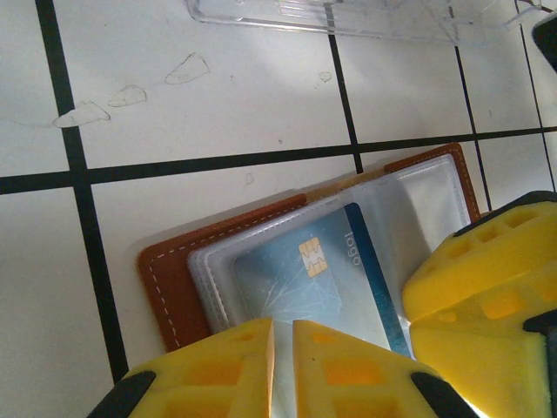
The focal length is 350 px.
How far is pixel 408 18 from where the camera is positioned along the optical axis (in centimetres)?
17.0

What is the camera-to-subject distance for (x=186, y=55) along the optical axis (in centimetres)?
10.5

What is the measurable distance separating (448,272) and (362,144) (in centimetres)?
5.9

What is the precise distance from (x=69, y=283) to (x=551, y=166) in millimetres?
308

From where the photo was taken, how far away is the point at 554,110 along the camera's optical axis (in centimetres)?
26.8

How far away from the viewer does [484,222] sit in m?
0.14

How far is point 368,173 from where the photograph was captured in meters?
0.14

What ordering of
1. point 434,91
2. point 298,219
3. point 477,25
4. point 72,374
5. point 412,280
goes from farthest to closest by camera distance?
1. point 477,25
2. point 434,91
3. point 412,280
4. point 298,219
5. point 72,374

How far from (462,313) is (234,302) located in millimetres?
67

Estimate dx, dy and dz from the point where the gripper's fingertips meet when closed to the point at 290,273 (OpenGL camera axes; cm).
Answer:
(0.3, 1.5, -1.1)

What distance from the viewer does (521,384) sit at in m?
0.08

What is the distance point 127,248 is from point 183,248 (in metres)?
0.01

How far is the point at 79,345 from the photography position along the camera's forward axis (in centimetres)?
8.1

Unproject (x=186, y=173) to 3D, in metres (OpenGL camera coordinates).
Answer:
(-0.026, 0.011, -0.100)

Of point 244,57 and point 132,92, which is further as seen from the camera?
point 244,57

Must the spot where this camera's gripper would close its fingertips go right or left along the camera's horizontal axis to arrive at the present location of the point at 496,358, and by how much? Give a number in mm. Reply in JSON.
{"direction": "right", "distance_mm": 55}

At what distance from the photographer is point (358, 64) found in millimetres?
147

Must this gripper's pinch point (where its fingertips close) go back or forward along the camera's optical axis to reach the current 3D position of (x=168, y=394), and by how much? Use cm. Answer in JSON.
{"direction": "back", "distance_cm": 3.6}

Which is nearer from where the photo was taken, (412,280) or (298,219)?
(298,219)

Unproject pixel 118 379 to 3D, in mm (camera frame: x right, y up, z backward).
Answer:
(-39, -42, -85)

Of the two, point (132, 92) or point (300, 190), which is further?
point (300, 190)

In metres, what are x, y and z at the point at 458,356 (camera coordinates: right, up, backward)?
(0.052, -0.042, -0.098)

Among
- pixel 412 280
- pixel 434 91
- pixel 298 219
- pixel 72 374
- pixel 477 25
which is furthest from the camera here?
pixel 477 25

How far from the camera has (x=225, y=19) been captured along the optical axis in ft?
0.37

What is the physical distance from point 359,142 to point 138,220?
0.302 ft

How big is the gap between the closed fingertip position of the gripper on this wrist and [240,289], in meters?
0.02

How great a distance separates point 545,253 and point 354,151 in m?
0.07
